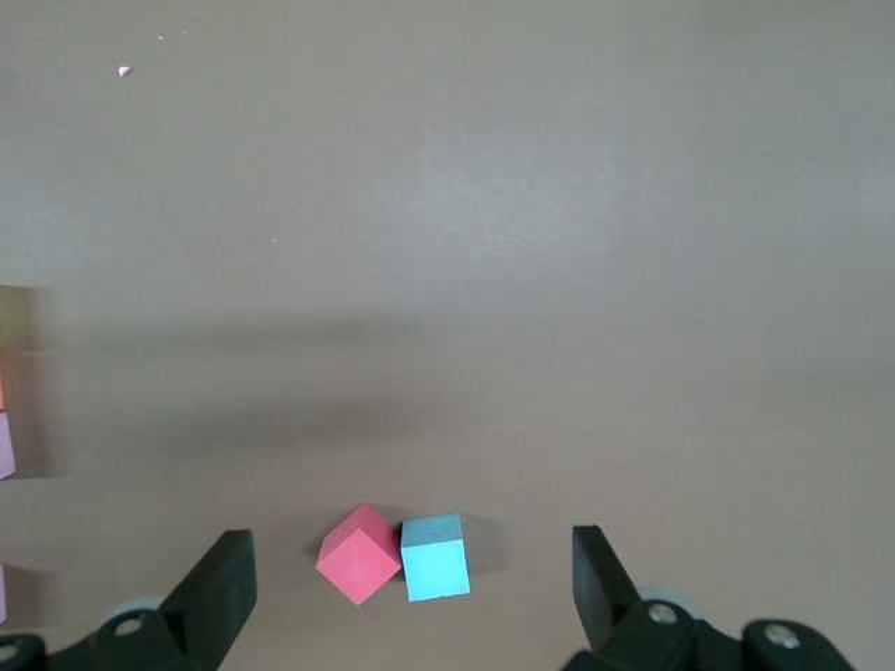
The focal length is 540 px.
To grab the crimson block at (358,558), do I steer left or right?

left

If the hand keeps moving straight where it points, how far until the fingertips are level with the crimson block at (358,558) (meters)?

0.34 m

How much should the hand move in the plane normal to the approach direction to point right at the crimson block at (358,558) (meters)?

0.08 m to the left, 0.19 m down

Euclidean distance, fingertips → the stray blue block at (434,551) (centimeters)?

40 cm

